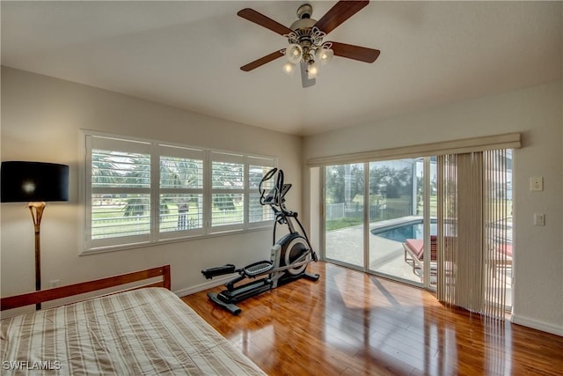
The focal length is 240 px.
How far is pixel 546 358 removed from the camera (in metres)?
2.01

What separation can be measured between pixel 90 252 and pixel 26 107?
1.50 m

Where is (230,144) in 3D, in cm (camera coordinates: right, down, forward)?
(-80, -67, 373)

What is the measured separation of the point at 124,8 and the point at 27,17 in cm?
69

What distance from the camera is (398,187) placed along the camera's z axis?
373 cm

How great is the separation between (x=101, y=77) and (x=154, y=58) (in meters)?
0.76

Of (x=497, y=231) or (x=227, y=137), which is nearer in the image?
(x=497, y=231)

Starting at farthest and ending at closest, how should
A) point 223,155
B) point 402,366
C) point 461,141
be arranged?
point 223,155 > point 461,141 > point 402,366

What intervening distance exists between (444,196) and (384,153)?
1000 millimetres

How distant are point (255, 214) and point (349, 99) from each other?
230 cm

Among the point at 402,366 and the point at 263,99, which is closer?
the point at 402,366

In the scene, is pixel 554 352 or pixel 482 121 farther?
pixel 482 121

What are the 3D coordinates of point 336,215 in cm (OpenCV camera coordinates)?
(106, 53, 463)

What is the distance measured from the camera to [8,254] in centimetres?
216

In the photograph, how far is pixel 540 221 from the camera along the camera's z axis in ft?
8.04

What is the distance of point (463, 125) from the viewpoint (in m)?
2.92

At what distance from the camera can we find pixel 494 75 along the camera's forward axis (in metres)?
2.30

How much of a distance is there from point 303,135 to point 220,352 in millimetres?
4065

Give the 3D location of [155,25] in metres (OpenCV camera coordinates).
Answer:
(-0.87, -1.12, 1.65)

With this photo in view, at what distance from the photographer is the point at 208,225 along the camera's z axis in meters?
3.47

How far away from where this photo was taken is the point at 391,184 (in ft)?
12.5

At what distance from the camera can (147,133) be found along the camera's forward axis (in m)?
2.95

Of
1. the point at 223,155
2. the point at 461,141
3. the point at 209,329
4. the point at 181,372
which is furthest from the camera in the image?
the point at 223,155
